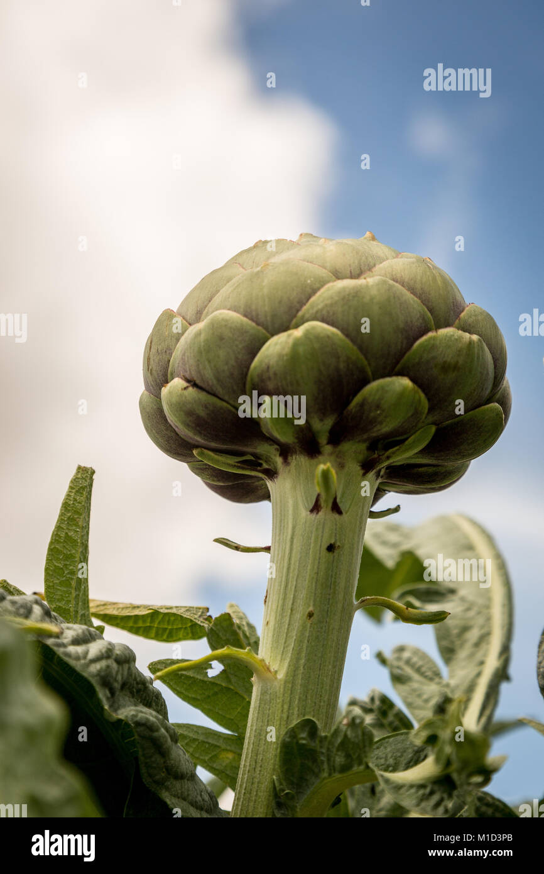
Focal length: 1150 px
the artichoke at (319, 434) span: 16.4 centimetres.
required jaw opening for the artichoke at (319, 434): 9.8 centimetres.
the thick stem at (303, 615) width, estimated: 2.4 centimetres.
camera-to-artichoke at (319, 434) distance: 32.8 centimetres.
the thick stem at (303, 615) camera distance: 32.4 centimetres.
